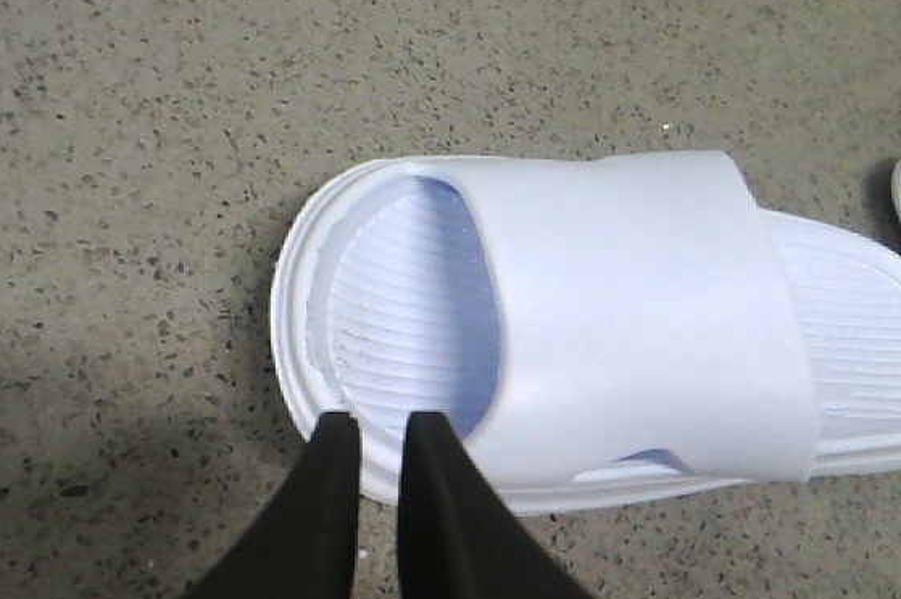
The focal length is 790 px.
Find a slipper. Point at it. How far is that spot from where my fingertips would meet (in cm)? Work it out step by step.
Where the fingertips would meet: at (383, 469), depth ≈ 11.6 cm
Slipper: at (627, 335), depth ≈ 18.4 cm
Ahead = object depth - fingertip depth = 18.4 - 11.6 = 6.8 cm
Right of the fingertips ≈ 5.6 cm
Down from the fingertips ≈ -1.2 cm
Total distance = √(ahead² + right² + down²) = √(6.8² + 5.6² + (-1.2)²) = 8.9 cm
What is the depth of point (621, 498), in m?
0.212
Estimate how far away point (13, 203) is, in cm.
19.3
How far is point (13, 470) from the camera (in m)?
0.169
